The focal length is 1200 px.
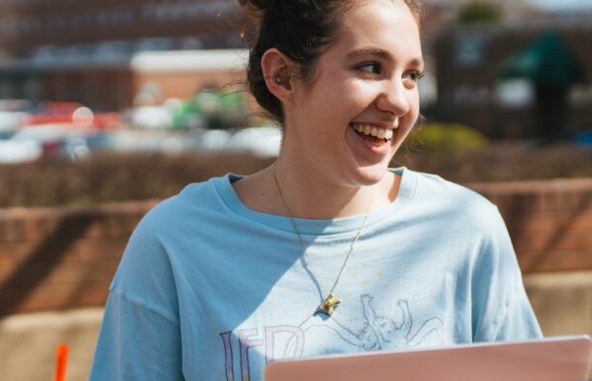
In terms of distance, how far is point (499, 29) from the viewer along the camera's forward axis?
37.1 m

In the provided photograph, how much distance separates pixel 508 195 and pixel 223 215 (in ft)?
12.8

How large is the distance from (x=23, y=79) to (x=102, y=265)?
72.3m

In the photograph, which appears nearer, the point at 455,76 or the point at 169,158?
the point at 169,158

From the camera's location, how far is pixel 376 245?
2.60 meters

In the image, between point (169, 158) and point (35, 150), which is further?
point (35, 150)

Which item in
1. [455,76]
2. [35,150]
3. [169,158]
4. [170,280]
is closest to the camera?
[170,280]

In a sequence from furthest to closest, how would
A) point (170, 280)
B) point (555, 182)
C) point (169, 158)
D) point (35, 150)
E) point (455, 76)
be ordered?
1. point (455, 76)
2. point (35, 150)
3. point (169, 158)
4. point (555, 182)
5. point (170, 280)

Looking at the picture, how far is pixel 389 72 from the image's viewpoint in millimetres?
2639

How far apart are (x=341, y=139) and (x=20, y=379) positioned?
10.5 ft

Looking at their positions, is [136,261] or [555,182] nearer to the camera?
[136,261]

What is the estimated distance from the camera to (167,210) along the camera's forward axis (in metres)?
2.61

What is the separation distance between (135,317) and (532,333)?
873 mm

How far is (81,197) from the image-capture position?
624cm

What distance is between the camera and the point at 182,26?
77211 millimetres

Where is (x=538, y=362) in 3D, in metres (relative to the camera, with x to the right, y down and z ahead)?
(0.36, 0.25, 1.78)

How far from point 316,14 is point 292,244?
1.68 feet

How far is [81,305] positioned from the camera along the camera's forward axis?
552 cm

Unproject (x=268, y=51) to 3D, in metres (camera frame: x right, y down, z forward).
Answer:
(-0.06, -0.32, 2.76)

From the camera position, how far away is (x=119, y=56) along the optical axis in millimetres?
71914

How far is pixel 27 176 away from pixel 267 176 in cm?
420

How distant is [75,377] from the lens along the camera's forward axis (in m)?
5.48

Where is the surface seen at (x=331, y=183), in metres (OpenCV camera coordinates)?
(0.08, -0.01, 2.63)
